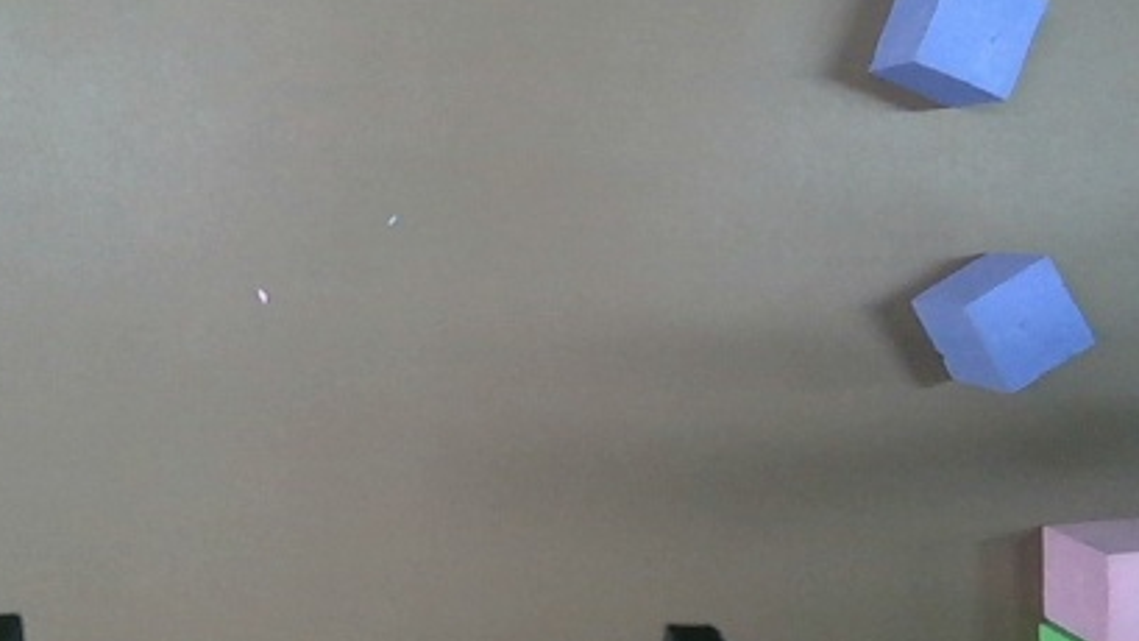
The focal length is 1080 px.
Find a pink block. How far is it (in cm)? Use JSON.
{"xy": [1123, 581], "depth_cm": 61.5}
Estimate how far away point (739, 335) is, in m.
0.665
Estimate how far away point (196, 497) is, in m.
0.655
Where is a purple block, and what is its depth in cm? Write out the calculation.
Pixel: (956, 37)
Edge pixels: (894, 8), (1022, 61)
Span in the image = sqrt((1022 - 894)^2 + (61 - 8)^2) = 139 px
True span: about 7.7 cm
Distance from the camera = focal length * true span / span in the image = 1080 * 7.7 / 139 = 59.8 cm
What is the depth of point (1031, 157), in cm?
66.8
